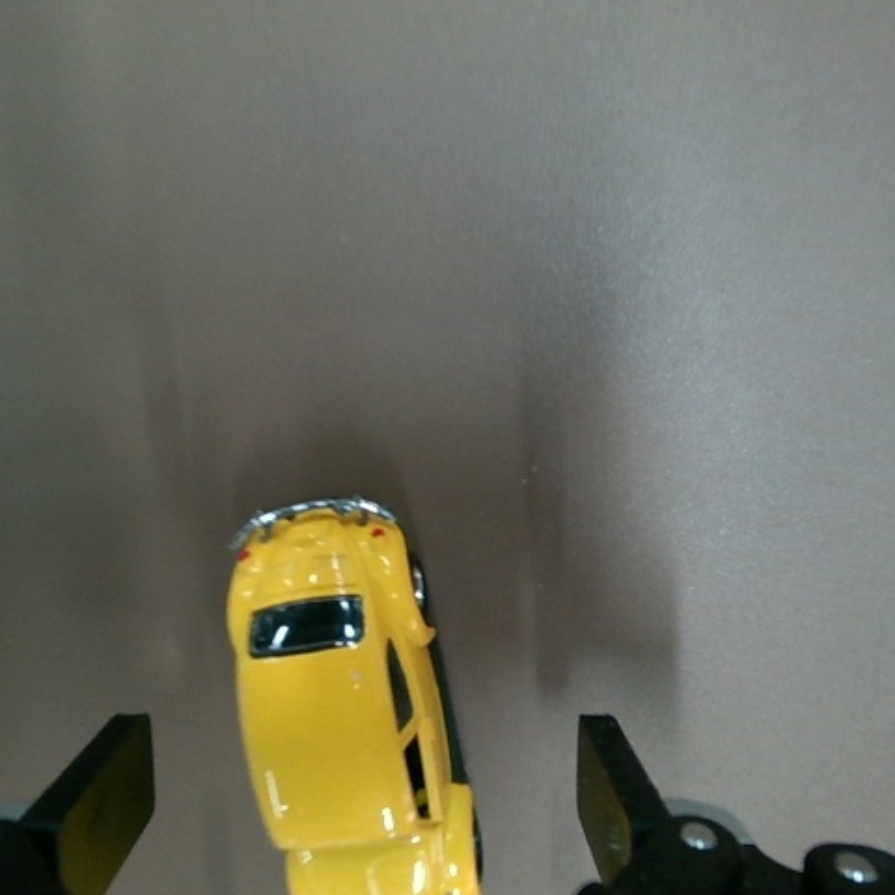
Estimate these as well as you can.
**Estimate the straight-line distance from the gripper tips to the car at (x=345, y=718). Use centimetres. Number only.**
3.1

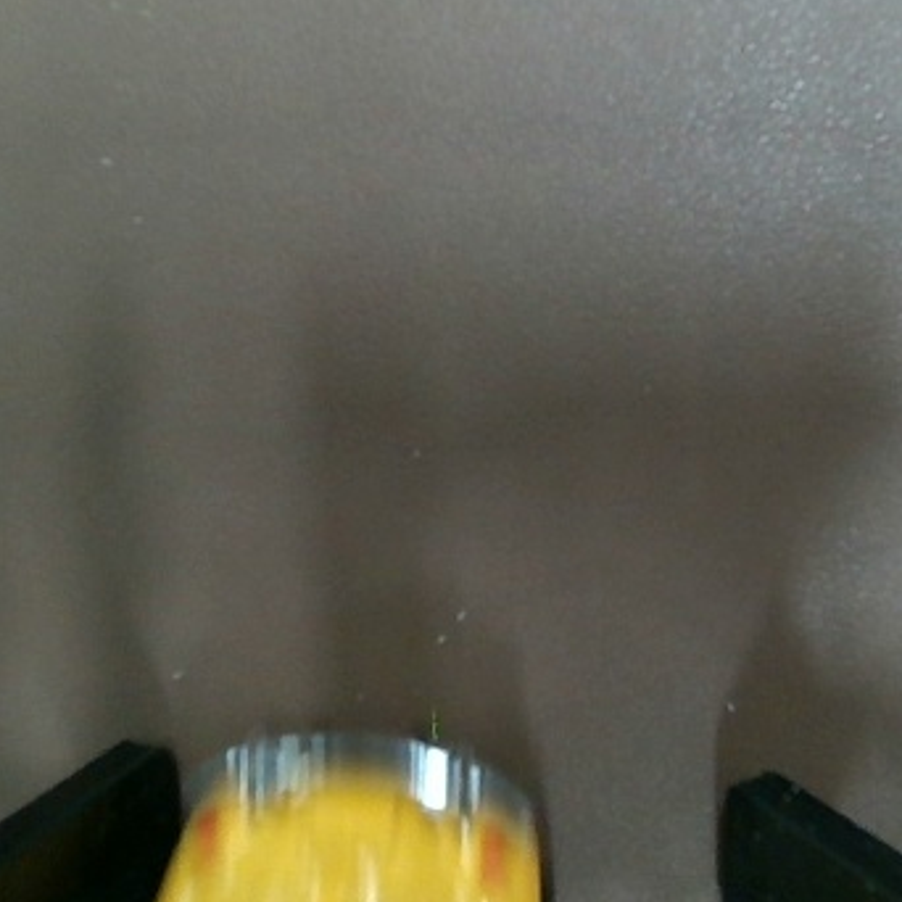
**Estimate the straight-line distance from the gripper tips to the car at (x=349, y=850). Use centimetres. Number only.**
5.8

